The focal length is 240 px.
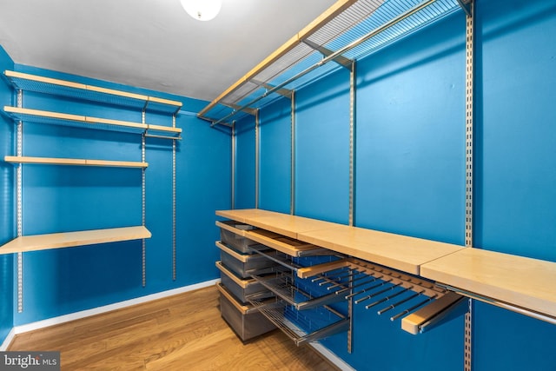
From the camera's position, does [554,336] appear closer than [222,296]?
Yes

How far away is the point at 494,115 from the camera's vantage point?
97 centimetres

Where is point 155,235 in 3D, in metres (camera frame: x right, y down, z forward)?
(-1.37, 0.56, 2.66)

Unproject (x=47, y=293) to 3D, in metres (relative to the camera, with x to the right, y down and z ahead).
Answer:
(-2.09, 0.98, 2.15)

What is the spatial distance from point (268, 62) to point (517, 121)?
4.03 feet

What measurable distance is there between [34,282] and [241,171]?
2.18 metres

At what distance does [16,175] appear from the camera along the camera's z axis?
6.64 ft

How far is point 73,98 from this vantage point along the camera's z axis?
2.22m

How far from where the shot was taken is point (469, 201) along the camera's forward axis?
1.03m

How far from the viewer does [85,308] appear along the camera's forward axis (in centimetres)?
229

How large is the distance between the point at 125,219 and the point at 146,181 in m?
0.45

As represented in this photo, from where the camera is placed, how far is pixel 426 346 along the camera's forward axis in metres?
1.16

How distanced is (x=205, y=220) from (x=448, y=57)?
2734 mm

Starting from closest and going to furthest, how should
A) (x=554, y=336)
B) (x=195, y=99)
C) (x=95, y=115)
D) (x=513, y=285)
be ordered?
(x=513, y=285) < (x=554, y=336) < (x=95, y=115) < (x=195, y=99)

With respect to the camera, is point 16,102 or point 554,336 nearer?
point 554,336

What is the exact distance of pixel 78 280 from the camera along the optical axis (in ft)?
7.43

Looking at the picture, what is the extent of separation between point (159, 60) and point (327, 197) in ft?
5.84

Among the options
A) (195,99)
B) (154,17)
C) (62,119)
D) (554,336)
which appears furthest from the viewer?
(195,99)

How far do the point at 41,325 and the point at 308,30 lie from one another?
10.3 ft

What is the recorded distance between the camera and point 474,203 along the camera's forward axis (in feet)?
3.37

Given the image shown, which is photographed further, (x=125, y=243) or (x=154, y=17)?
(x=125, y=243)

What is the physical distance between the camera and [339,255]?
4.10ft

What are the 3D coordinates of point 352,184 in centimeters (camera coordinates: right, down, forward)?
(48, -1, 153)
